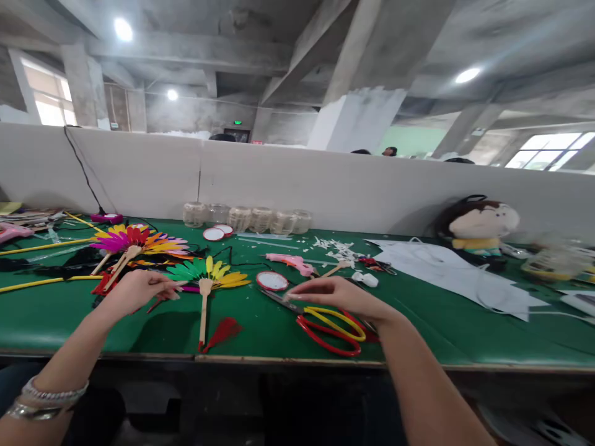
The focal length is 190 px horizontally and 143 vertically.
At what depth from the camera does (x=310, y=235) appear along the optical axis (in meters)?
0.869

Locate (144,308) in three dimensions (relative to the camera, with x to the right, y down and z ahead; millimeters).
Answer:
(-264, 211, 281)

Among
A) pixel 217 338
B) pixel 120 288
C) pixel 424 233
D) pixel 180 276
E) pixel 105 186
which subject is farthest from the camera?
pixel 424 233

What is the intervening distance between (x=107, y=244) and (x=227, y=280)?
1.085ft

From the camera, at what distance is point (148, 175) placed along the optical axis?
21.68 inches

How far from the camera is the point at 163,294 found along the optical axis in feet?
0.898

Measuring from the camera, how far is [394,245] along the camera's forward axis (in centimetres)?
92.2

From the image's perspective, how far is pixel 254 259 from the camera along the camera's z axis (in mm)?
555

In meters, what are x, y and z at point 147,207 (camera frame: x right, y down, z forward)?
(-0.559, -0.081, 0.609)

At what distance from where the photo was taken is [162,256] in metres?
0.423

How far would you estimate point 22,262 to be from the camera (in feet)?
0.811

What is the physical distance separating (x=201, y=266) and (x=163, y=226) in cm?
34.1

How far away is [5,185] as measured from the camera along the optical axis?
40.3 cm

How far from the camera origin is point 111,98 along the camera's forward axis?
3969mm

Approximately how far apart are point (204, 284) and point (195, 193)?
0.460 metres

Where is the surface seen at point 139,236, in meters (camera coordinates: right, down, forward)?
(-0.421, 0.052, 0.425)

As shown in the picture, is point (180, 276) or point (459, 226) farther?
point (459, 226)

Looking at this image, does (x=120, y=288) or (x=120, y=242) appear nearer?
(x=120, y=288)

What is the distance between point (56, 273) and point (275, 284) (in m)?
0.489

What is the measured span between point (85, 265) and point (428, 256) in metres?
1.073

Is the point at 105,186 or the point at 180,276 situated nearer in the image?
the point at 180,276

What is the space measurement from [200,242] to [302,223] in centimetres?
40.4

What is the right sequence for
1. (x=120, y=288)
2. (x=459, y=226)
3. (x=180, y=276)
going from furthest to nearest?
(x=459, y=226) → (x=180, y=276) → (x=120, y=288)
